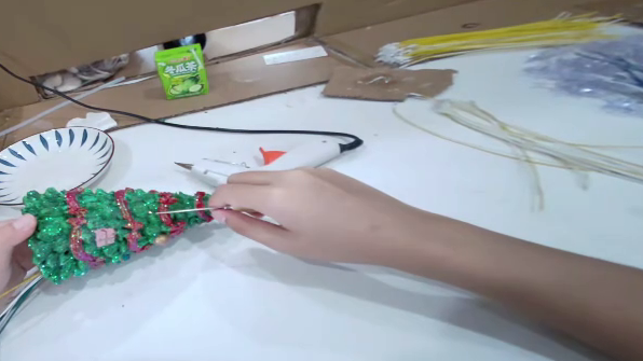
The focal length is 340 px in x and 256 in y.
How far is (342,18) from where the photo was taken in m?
0.627

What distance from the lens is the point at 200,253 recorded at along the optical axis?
0.911 feet

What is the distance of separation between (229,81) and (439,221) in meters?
0.404

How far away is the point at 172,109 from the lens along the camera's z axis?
17.81 inches

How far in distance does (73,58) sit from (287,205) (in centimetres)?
53.7

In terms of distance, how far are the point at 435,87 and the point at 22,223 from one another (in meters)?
0.471

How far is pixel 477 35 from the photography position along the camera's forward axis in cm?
56.8

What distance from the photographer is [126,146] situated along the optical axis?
1.264 ft

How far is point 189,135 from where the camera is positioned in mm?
407

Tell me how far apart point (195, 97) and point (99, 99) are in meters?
0.168

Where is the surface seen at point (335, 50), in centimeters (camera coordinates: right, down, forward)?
(1.9, -26.5, 59.1)

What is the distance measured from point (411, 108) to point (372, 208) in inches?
10.83

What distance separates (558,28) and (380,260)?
516mm

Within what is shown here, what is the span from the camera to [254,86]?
1.654 ft

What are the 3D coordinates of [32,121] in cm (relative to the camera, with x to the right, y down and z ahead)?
(-42.7, -12.9, 41.3)

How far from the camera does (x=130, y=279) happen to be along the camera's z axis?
0.804 feet

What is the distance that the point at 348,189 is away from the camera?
0.227 m

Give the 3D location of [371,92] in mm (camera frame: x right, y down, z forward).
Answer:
(52, -138, 479)
